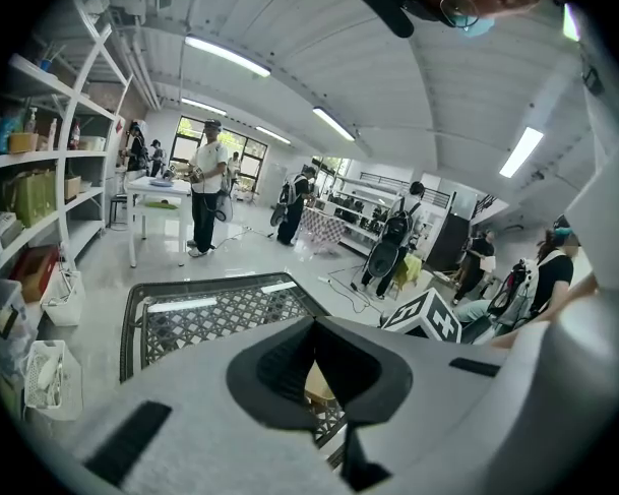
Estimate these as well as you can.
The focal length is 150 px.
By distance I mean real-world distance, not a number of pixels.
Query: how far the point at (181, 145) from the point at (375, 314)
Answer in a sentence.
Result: In the real scene, the point at (181, 145) and the point at (375, 314) are separated by 6.99m, point to point.
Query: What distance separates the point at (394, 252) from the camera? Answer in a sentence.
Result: Seen from the camera, the point at (394, 252) lies at a depth of 1.81m.
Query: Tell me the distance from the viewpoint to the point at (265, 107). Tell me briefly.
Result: The depth of the point at (265, 107) is 2.99m.
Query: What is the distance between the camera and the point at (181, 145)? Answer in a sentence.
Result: The distance between the lens and the point at (181, 145) is 3.71m.
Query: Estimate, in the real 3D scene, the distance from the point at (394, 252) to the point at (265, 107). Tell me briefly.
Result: Straight-line distance, the point at (394, 252) to the point at (265, 107): 4.44m.
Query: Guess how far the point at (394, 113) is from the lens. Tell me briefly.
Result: From the lens, the point at (394, 113) is about 1.88m away.
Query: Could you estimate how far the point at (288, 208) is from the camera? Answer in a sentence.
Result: In camera coordinates, the point at (288, 208) has a depth of 2.68m.
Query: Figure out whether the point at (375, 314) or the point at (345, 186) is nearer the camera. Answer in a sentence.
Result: When the point at (345, 186) and the point at (375, 314) are compared by distance to the camera, the closer is the point at (375, 314).
